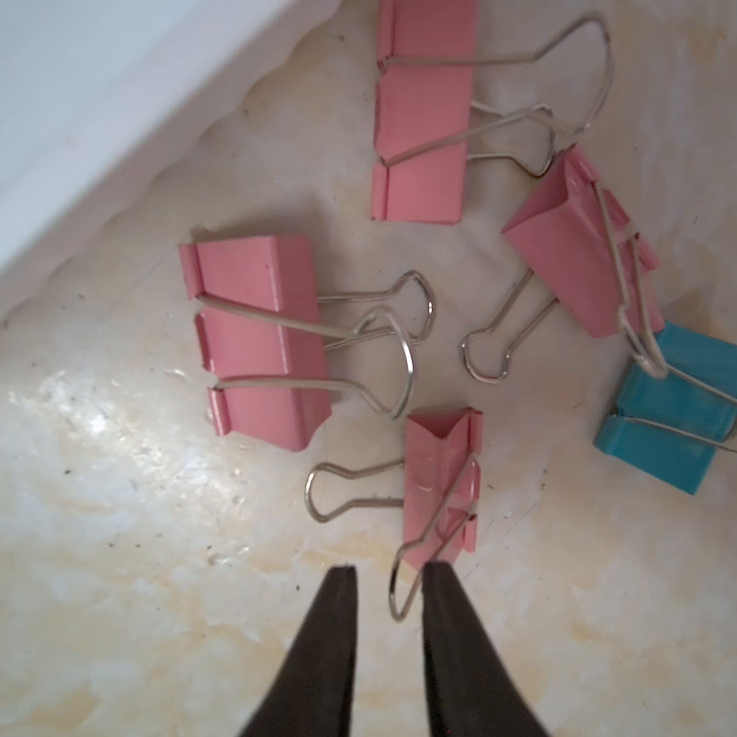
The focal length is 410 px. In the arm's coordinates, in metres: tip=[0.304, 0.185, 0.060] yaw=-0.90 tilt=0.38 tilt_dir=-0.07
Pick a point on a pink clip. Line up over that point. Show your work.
Pink clip: pixel (438, 484)
Going straight down, the gripper lands at: (349, 491)
Error right in the image ≈ 0.024 m
Error up in the image ≈ 0.010 m
Image right, in the arm's axes = (cos(yaw), sin(yaw)) = (cos(-0.90), sin(-0.90)) = (0.622, -0.783)
Image up, in the arm's axes = (-sin(yaw), cos(yaw)) = (0.783, 0.622)
Move = error right × image right + error up × image up = 0.024 × (0.622, -0.783) + 0.010 × (0.783, 0.622) = (0.023, -0.013) m
Goal = tip + move = (0.304, 0.185) + (0.023, -0.013) = (0.327, 0.172) m
Distance to move = √(0.023² + (-0.013)²) = 0.026 m
Lined up before the move (within 0.02 m)? 0.026 ≥ 0.02, so no
